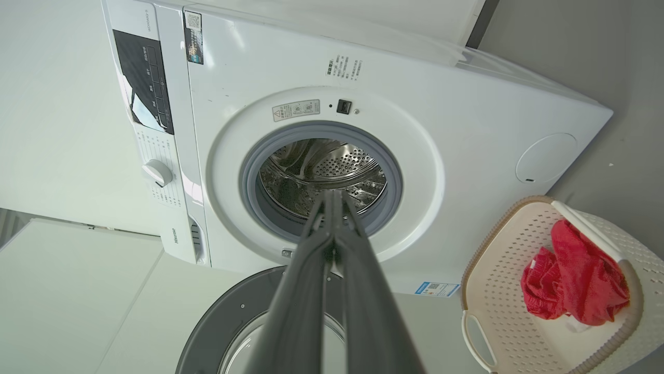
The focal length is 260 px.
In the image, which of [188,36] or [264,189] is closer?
[188,36]

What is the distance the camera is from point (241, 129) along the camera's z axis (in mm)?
457

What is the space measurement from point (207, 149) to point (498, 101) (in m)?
0.505

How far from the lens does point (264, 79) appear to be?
1.272ft

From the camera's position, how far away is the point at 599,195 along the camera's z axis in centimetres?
45.2

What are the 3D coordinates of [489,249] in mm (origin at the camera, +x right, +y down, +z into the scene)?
(330, 134, 521)

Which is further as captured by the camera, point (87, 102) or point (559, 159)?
point (87, 102)

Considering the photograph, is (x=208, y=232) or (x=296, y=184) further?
(x=296, y=184)

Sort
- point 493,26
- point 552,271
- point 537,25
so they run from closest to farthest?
1. point 552,271
2. point 537,25
3. point 493,26

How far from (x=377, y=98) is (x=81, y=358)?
1.724m

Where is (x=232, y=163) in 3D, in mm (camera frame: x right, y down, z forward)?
(-192, -41, 506)

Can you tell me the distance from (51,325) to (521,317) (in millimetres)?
1985

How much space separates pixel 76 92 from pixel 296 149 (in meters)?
1.043

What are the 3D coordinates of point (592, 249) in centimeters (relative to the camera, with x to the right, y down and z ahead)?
(41.5, 10.3, 38.4)

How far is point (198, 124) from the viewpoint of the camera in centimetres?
44.2

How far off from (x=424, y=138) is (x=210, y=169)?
41.3 cm

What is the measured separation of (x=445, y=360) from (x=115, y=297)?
5.408 ft

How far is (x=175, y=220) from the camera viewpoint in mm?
604

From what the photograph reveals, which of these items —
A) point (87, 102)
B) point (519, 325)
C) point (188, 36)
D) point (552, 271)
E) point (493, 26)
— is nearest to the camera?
point (188, 36)

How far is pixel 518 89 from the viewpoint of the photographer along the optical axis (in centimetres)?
39.5

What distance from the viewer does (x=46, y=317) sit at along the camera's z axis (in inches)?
48.77

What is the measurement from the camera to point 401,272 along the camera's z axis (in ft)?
2.287

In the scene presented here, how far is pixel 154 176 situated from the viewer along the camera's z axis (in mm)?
501
